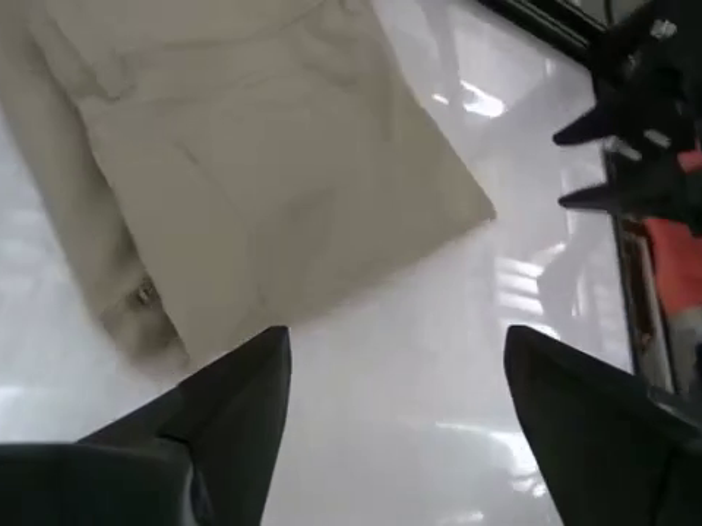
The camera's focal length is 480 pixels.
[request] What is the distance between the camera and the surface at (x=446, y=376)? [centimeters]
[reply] About 35.1 cm.
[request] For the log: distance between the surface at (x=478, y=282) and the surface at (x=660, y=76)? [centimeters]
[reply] About 19.1 cm.
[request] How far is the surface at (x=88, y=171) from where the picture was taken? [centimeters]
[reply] About 27.6 cm.
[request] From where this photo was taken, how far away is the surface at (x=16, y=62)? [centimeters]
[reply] About 27.6 cm.
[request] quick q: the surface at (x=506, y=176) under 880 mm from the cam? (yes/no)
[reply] Yes.
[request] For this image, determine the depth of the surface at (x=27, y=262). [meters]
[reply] About 0.248 m.
